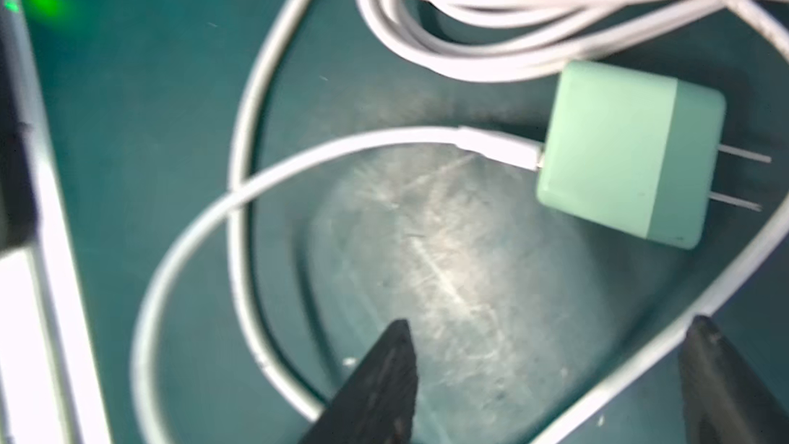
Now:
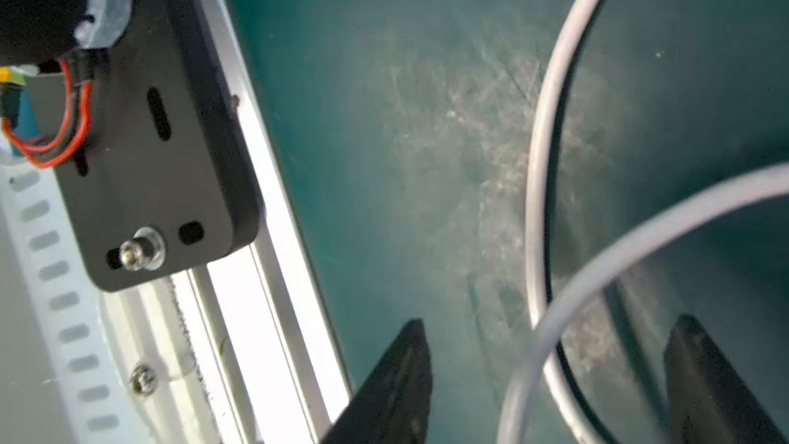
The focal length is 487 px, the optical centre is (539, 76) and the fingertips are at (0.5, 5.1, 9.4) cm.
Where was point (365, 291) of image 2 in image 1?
[116, 269]
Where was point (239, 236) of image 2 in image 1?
[13, 237]
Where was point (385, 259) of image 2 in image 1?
[132, 242]
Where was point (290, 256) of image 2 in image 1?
[58, 257]
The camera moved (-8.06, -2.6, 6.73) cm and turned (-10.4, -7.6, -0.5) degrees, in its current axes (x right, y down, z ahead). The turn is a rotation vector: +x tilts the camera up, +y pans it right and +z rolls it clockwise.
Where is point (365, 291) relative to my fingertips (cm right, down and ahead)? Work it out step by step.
Match in image 1: (116, 269)
Lens distortion: small
Corrected for the turn = (116, 269) rotated by (10.4, 7.6, 0.5) degrees = (234, 157)
Disparity in y = 157 − 291 = -134 px
Pixels from centre = 157 − 76 = 81 px
Depth = (focal length × move down − pixels from centre × move ahead) / disparity = (487 × (-2.6) − 81 × 6.73) / (-134) = (-1266.2 − 545.13) / (-134) = -1811.33 / (-134) = 13.5 cm
Right of the camera ≈ -4.9 cm
Down from the camera ≈ 5.6 cm
From the fingertips = (right, down, depth) − fingertips = (-4.9, 5.6, 13.5) − (0.5, 5.1, 9.4) = (-5.4, 0.5, 4.1) cm
Between the fingers? no
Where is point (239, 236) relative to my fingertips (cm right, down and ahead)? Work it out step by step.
Match in image 1: (13, 237)
Lens distortion: small
Corrected for the turn = (13, 237) rotated by (10.4, 7.6, 0.5) degrees = (151, 127)
Disparity in y = 127 − 236 = -109 px
Pixels from centre = 127 − 76 = 51 px
Depth = (focal length × move down − pixels from centre × move ahead) / disparity = (487 × (-2.6) − 51 × 6.73) / (-109) = (-1266.2 − 343.23) / (-109) = -1609.43 / (-109) = 14.8 cm
Right of the camera ≈ -9.2 cm
Down from the camera ≈ 4.6 cm
From the fingertips = (right, down, depth) − fingertips = (-9.2, 4.6, 14.8) − (0.5, 5.1, 9.4) = (-9.7, -0.5, 5.4) cm
Between the fingers? no
